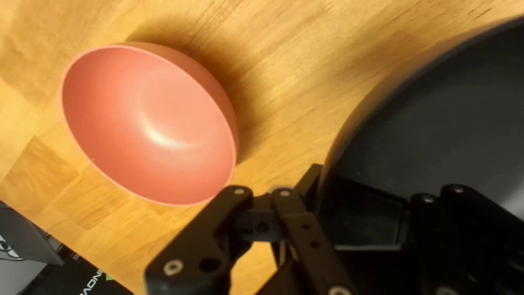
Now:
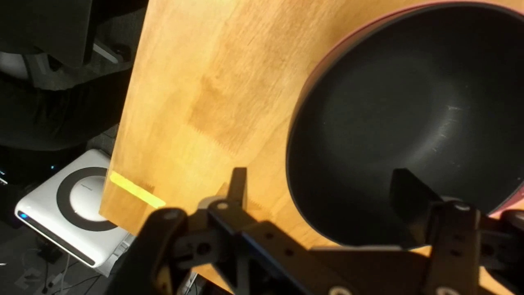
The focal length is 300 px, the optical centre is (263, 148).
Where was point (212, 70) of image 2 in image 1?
[14, 34]
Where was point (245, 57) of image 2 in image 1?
[42, 33]
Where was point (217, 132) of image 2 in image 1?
[23, 89]
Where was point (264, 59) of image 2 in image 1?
[58, 40]
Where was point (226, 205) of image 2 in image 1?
on the gripper
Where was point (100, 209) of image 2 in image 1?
out of view
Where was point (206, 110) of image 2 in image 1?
[12, 67]
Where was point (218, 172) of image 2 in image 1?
[28, 124]
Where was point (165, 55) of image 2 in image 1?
out of view
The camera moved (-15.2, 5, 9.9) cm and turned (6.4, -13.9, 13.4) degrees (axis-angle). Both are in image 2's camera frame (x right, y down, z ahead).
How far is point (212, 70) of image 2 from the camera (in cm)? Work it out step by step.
Match in image 1: (14, 34)
Lens distortion: small
With the camera's turn undone = (14, 34) rotated by (-6.4, 13.9, -13.4) degrees = (110, 127)
Parallax in x = 110 − 212 = -102 px
Pixels from centre = 110 − 263 = -153 px
Depth = (focal length × move right − pixels from centre × move ahead) / parallax = (300 × (-15.2) − (-153) × 9.9) / (-102) = (-4560 − (-1514.7)) / (-102) = -3045.3 / (-102) = 29.9 cm
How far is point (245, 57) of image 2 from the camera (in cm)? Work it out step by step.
Match in image 1: (42, 33)
Lens distortion: small
With the camera's turn undone = (42, 33) rotated by (-6.4, 13.9, -13.4) degrees = (129, 120)
Parallax in x = 129 − 245 = -116 px
Pixels from centre = 129 − 263 = -134 px
Depth = (focal length × move right − pixels from centre × move ahead) / parallax = (300 × (-15.2) − (-134) × 9.9) / (-116) = (-4560 − (-1326.6)) / (-116) = -3233.4 / (-116) = 27.9 cm
